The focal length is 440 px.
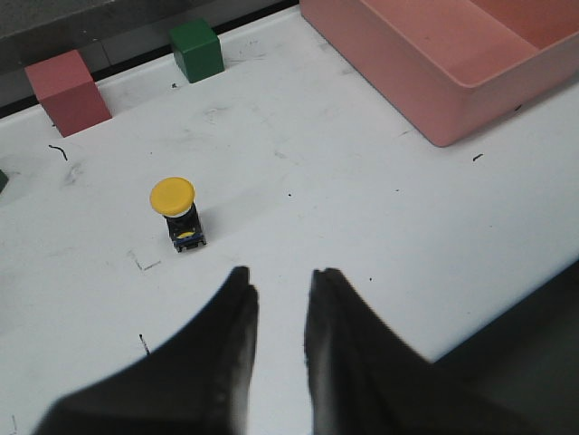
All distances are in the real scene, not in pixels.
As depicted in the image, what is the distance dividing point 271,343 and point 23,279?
238mm

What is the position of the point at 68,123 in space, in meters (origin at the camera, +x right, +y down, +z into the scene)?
(-0.247, -0.082, 0.498)

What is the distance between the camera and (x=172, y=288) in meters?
0.41

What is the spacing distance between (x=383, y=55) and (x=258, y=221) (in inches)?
8.97

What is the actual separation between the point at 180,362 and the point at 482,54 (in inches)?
23.45

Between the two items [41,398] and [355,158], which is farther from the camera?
[355,158]

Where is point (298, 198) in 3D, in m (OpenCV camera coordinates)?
(0.008, 0.002, 0.457)

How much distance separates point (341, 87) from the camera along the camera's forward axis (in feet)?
1.78

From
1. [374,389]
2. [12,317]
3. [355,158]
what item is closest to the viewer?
[374,389]

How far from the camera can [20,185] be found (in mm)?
474

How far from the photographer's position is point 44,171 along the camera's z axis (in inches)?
19.02

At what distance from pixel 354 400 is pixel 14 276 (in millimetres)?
434

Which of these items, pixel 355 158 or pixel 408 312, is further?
pixel 355 158

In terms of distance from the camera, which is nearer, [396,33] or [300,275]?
[300,275]

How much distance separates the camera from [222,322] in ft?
0.29

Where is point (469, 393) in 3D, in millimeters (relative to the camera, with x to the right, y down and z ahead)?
(27, 29, 66)

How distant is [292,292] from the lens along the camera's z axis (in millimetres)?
400

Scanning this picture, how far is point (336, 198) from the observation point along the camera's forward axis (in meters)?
0.46

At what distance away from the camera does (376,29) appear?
1.561 feet

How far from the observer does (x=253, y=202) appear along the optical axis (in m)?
0.46

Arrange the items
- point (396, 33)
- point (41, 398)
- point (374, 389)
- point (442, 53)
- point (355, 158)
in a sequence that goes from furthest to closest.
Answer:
point (442, 53)
point (355, 158)
point (396, 33)
point (41, 398)
point (374, 389)

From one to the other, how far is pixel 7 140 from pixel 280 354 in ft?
1.29

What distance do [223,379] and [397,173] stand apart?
0.42 m
